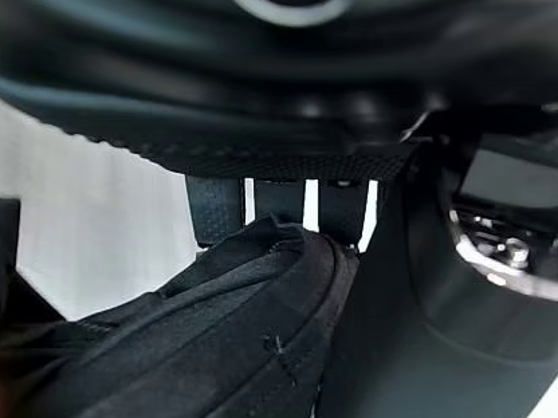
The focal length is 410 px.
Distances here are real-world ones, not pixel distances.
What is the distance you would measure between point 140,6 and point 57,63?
14 mm

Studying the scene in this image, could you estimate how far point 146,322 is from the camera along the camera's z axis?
0.313ft

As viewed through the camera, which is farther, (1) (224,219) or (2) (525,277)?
(1) (224,219)

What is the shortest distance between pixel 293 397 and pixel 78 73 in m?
0.070

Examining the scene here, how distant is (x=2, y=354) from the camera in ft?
0.316

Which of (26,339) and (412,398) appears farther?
(26,339)

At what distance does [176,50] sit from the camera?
0.053 m

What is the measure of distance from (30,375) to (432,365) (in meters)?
0.084

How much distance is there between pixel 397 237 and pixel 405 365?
2.1cm

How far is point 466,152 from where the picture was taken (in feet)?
0.197

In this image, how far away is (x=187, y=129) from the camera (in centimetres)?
6.4

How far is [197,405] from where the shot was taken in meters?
0.080

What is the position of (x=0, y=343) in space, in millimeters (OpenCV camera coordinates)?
(-65, 32, 100)

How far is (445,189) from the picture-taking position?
0.059 metres

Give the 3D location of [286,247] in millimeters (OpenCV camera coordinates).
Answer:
(2, 11, 113)

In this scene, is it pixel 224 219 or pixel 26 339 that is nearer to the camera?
pixel 26 339

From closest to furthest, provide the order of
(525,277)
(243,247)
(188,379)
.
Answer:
(525,277) < (188,379) < (243,247)

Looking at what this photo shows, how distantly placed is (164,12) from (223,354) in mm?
65

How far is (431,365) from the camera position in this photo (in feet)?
0.195

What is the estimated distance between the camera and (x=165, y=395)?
0.267 feet

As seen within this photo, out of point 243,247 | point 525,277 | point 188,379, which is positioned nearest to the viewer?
point 525,277

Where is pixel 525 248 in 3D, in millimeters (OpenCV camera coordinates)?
(36, 6, 56)
